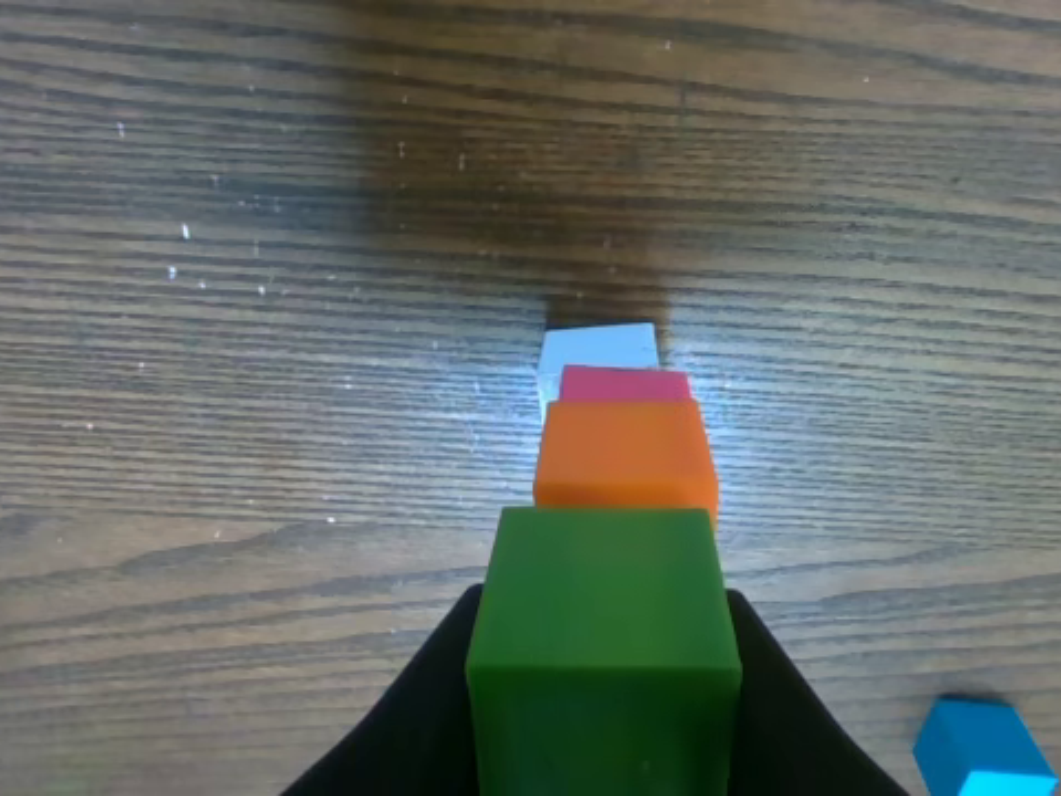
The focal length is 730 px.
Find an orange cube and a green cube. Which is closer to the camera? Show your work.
Orange cube: pixel (626, 452), depth ≈ 10.2 cm
Green cube: pixel (600, 662), depth ≈ 7.2 cm
Compare the depths: 7.2 < 10.2
Closer to the camera: green cube
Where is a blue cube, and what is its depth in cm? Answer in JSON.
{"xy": [980, 755], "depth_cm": 20.8}
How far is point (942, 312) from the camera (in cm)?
17.1
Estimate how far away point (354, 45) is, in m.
0.15
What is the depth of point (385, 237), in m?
0.16
